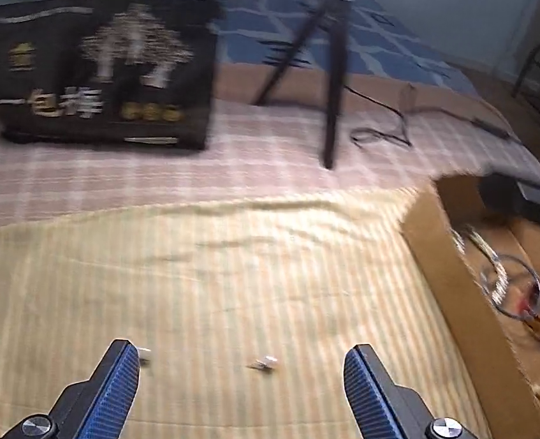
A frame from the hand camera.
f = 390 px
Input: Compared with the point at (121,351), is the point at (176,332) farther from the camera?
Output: yes
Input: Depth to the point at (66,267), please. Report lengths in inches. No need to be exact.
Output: 10 inches
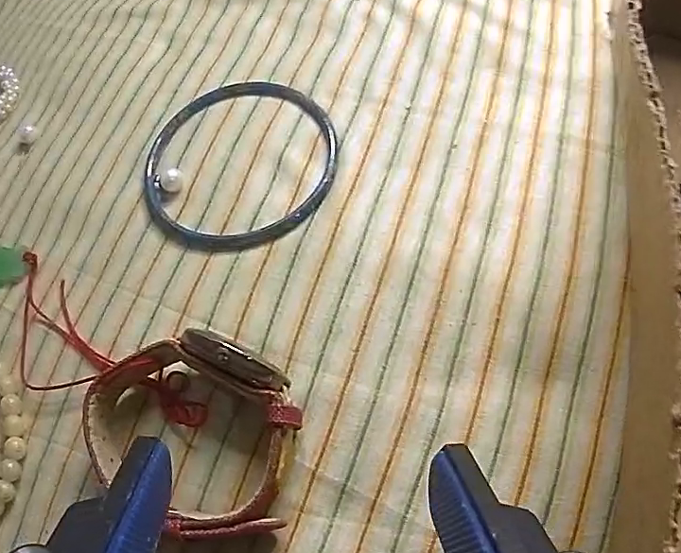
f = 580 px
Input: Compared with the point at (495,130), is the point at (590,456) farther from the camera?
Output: no
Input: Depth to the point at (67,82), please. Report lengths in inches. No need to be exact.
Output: 9 inches
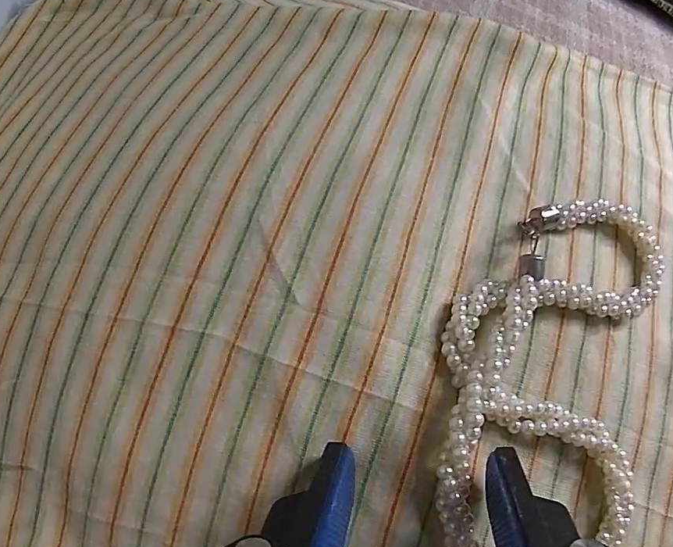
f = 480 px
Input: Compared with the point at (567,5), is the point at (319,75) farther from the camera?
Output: no
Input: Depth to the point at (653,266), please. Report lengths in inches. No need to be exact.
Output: 6 inches
